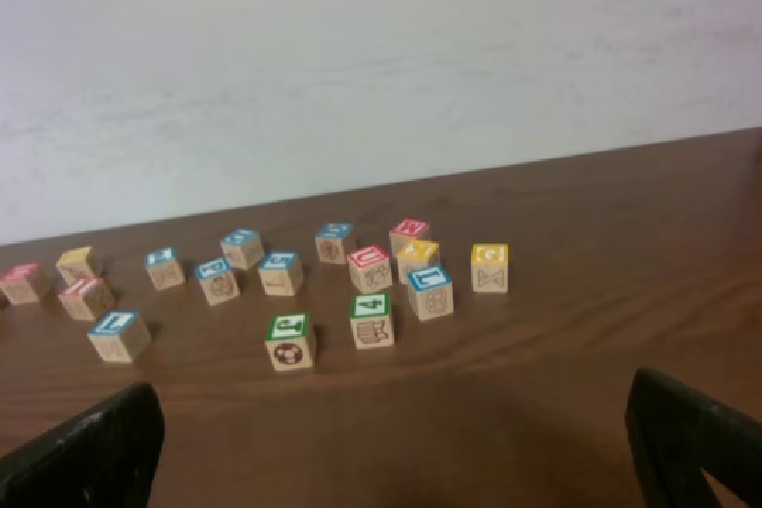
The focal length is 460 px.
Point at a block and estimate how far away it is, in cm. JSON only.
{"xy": [291, 343], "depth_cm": 33.2}
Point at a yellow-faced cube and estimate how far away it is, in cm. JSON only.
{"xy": [76, 265], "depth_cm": 48.4}
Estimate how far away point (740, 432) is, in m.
0.066
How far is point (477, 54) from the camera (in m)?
0.556
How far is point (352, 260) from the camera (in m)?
0.411
